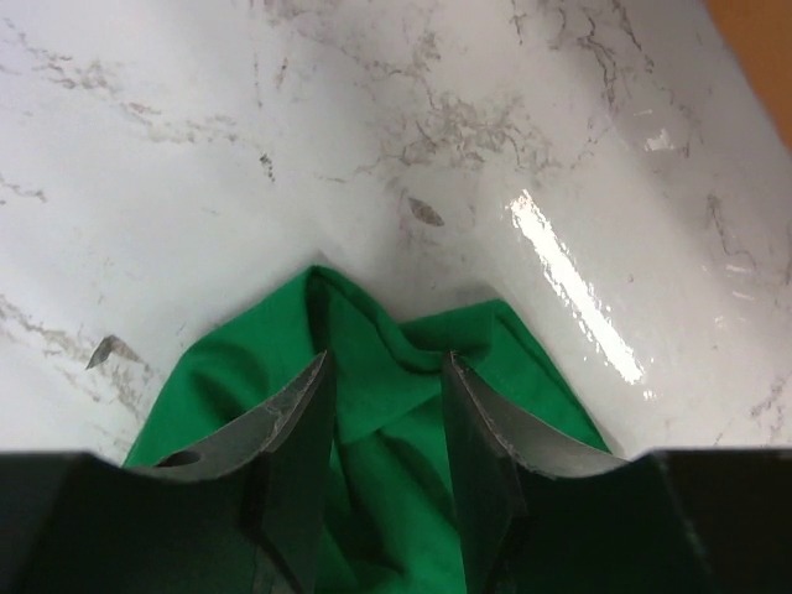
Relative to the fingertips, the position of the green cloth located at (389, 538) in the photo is lower.
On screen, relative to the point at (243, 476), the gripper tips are higher.
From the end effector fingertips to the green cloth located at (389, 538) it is 77 millimeters.
